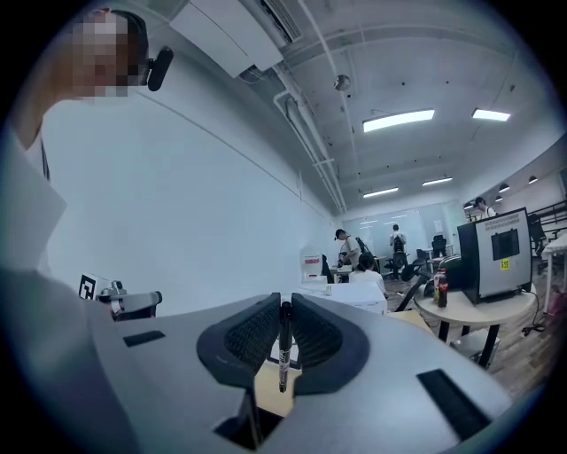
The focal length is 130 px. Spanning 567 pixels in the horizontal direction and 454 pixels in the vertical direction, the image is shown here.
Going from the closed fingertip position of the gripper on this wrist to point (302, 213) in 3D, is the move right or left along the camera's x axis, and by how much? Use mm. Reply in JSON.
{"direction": "right", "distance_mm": 308}

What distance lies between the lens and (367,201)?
4.565 meters

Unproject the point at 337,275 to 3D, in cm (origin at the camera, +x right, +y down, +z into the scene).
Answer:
(117.3, 104.9, 277.1)

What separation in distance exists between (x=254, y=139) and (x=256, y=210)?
90.8cm

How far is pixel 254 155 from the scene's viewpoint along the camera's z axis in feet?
4.395

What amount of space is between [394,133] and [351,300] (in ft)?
13.149

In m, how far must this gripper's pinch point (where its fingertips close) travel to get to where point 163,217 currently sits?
0.770

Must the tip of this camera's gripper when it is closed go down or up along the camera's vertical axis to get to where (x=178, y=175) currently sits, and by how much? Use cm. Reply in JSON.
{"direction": "up", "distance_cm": 36.4}

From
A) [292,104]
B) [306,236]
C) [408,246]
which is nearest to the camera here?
[292,104]

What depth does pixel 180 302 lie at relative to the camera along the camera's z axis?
0.545 metres

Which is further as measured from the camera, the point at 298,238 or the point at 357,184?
the point at 357,184

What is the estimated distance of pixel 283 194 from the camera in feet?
5.804

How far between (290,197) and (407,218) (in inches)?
182.90

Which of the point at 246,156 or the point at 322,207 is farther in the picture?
the point at 322,207

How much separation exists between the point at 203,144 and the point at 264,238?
946mm

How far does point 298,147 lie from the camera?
2.616 meters

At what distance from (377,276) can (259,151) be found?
192.7 centimetres

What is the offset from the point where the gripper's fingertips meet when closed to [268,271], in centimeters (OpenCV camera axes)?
(-14.9, 36.8, 114.3)

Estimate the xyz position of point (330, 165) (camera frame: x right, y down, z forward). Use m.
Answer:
(0.877, -1.201, 2.358)

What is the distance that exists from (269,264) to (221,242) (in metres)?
0.577

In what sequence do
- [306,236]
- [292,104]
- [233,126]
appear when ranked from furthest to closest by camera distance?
[306,236] → [292,104] → [233,126]

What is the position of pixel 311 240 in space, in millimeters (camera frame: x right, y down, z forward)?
(491, 237, 2464)

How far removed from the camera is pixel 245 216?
1.106 m

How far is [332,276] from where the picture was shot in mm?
2713

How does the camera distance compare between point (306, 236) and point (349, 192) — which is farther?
point (349, 192)

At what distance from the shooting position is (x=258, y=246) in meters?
1.185

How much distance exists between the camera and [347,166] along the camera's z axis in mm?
3833
